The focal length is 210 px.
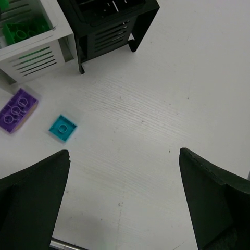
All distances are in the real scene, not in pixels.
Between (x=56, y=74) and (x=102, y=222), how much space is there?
258mm

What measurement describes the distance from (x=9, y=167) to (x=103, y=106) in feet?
0.58

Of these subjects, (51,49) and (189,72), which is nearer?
(51,49)

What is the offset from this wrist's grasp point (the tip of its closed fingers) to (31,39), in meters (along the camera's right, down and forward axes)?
(-0.096, -0.109, 0.066)

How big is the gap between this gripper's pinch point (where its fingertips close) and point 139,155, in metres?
0.21

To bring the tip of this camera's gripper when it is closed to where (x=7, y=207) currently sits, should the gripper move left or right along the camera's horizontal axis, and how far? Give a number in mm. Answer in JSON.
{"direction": "left", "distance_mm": 42}

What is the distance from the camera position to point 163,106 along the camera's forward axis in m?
0.37

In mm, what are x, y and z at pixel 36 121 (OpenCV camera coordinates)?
(-142, -6, 333)

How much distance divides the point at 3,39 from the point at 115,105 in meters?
0.20

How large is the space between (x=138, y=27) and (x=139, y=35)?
0.01 metres

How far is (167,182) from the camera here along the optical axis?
1.197 feet

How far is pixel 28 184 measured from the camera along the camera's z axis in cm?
9.0

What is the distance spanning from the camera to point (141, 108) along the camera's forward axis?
0.37 meters

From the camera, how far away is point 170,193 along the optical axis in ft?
1.20

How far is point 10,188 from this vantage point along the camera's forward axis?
8.0 centimetres

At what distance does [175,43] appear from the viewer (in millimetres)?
388

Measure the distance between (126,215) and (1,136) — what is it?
9.42 inches

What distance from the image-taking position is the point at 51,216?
0.375ft

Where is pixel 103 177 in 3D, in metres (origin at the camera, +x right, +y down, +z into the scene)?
(-0.036, 0.088, 0.345)

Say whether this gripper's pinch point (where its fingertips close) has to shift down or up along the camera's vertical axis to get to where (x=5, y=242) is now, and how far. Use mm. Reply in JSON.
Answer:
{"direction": "down", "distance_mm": 22}

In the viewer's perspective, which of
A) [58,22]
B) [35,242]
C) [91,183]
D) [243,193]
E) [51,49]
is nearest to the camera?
[243,193]

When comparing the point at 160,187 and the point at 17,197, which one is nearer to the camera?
the point at 17,197

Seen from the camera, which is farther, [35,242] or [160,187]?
[160,187]

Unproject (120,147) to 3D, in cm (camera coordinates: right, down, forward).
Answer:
(-0.7, 3.8, 35.5)

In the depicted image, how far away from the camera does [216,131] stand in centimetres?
39.0

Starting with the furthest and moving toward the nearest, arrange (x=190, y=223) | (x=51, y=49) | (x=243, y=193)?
(x=190, y=223), (x=51, y=49), (x=243, y=193)

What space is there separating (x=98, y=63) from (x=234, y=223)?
0.33m
